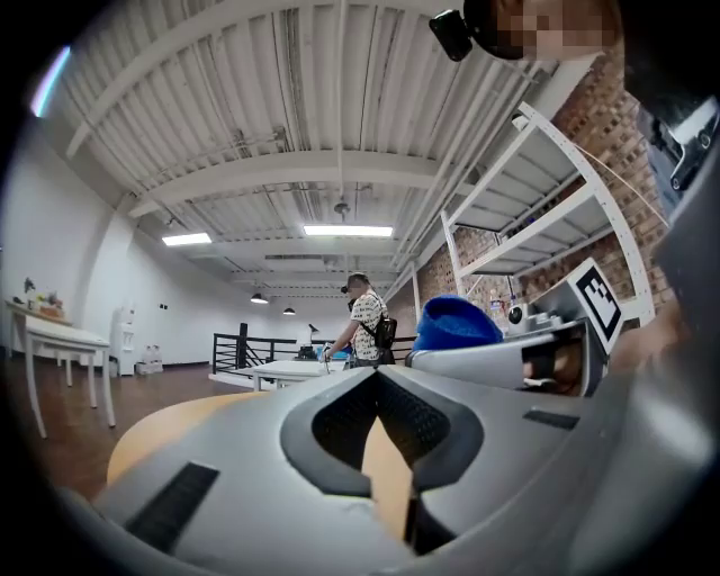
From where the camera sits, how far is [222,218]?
2.129 meters

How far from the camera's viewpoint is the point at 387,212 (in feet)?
7.771

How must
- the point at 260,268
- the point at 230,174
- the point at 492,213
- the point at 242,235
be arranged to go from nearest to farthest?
the point at 492,213
the point at 230,174
the point at 242,235
the point at 260,268

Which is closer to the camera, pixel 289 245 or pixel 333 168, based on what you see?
pixel 333 168

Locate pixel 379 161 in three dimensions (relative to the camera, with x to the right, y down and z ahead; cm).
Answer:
(11.9, -122.7, 145.9)

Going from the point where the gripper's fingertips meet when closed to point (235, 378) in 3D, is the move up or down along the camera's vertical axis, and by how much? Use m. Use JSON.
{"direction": "down", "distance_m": 1.510}

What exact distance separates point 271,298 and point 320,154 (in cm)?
354.6

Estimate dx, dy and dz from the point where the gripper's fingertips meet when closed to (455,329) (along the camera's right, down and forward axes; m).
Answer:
(0.053, -0.023, -0.001)

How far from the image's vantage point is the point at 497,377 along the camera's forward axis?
0.267 feet

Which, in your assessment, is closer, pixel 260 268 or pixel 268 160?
pixel 268 160

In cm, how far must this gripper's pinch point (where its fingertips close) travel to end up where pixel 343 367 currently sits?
149.1

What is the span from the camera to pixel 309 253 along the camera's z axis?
2948mm

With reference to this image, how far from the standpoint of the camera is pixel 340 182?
152.7 cm

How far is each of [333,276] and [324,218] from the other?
5.460ft

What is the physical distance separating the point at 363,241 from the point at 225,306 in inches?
142.31

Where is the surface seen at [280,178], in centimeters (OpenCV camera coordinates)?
(-88.5, -109.2, 145.2)

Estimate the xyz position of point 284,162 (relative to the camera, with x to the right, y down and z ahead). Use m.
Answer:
(-0.826, -1.218, 1.366)

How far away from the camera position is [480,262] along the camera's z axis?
0.833 metres

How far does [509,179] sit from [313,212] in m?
2.300

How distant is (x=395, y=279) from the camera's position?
159.88 inches

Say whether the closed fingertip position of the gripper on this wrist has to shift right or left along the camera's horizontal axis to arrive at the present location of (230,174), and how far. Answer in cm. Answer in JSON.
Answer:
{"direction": "left", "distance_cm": 143.1}

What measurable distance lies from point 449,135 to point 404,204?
1.049m

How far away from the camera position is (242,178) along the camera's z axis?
134.0 centimetres

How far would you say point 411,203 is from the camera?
2.167m

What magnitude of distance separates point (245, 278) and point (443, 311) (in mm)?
4625

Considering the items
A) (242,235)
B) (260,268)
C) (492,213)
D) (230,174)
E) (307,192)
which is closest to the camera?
(492,213)

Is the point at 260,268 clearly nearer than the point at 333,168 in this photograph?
No
